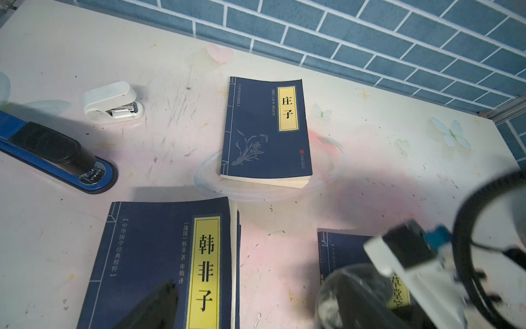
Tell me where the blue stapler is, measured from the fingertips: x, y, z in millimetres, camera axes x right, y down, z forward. [-187, -76, 81]
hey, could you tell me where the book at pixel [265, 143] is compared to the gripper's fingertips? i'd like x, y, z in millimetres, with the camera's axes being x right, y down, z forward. [13, -96, 188]
